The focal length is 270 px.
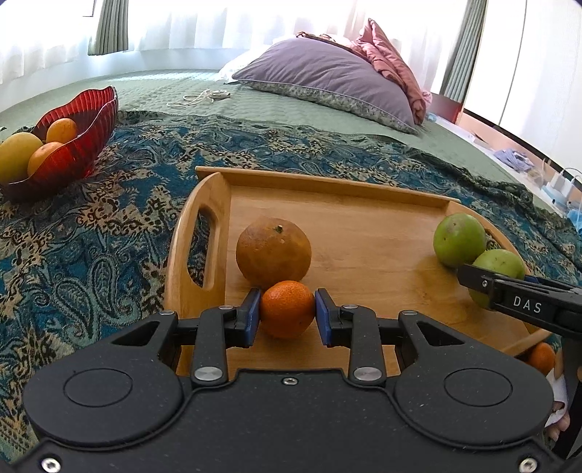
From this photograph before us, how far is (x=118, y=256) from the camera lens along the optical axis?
18.9 cm

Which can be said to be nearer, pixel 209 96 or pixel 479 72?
pixel 209 96

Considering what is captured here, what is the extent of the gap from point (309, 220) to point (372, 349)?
0.658 feet

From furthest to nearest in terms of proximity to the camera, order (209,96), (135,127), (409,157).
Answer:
(209,96)
(409,157)
(135,127)

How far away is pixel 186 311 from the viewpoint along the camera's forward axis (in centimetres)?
13.7

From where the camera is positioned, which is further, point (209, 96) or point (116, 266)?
point (209, 96)

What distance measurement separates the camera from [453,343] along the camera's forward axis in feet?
0.240

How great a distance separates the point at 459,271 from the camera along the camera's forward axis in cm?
20.1

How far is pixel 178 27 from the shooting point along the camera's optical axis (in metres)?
1.132

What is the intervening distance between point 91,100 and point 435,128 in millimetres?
1237

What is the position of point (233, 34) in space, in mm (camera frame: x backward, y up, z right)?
(-1213, 1101, -314)

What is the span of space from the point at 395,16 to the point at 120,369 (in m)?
1.889

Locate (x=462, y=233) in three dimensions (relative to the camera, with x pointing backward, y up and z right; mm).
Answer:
(-223, -3, 167)

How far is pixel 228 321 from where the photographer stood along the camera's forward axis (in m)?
0.100

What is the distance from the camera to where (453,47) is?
49.26 inches

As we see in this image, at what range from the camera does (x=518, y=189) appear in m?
0.478

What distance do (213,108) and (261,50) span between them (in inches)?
21.95

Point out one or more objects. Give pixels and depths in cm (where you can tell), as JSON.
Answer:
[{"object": "red glass bowl", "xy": [78, 153]}, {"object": "purple pillow", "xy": [327, 80], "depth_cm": 81.4}, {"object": "large brownish orange", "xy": [274, 252], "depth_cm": 16.7}, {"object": "wooden tray", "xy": [364, 204], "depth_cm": 31.3}]
